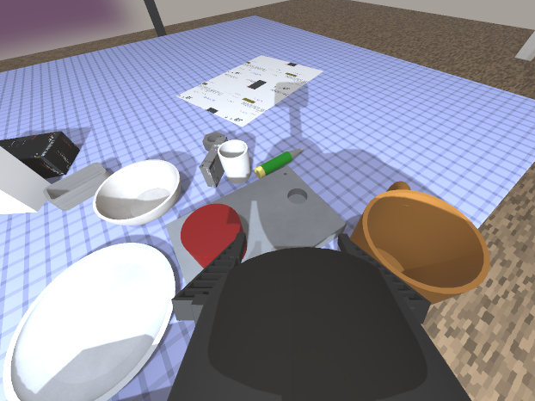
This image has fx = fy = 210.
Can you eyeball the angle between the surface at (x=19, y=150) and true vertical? About 90°
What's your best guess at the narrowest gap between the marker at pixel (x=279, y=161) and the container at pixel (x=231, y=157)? About 0.006 metres
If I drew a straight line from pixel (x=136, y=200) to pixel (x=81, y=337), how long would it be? About 0.152 metres
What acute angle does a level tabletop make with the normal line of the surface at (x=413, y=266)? About 0°
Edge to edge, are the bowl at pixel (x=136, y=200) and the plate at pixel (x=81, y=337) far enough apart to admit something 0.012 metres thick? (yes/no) Yes
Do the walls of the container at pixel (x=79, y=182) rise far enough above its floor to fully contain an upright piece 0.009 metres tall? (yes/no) Yes
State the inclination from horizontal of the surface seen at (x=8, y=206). About 90°
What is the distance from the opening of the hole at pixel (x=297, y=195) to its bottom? About 0.012 metres
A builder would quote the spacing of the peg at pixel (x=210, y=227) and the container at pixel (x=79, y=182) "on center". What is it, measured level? About 0.241 metres
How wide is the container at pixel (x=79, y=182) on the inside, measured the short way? About 0.030 metres
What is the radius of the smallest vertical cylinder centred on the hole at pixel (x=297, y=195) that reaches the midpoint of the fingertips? About 0.089 metres
